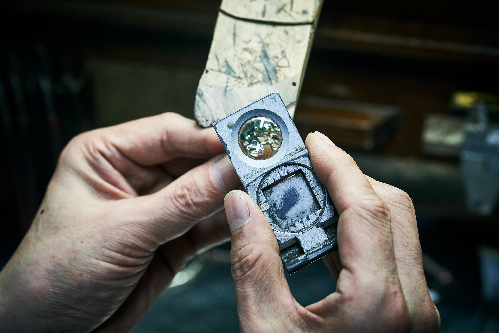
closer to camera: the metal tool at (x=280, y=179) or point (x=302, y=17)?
Closer: the metal tool at (x=280, y=179)
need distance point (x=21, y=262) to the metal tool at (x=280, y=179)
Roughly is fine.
121 millimetres or so.
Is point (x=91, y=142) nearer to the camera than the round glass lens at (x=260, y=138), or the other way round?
The round glass lens at (x=260, y=138) is closer.
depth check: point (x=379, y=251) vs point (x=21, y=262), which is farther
It's point (x=21, y=262).
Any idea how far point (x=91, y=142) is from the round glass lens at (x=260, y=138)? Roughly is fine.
It's about 89 millimetres.
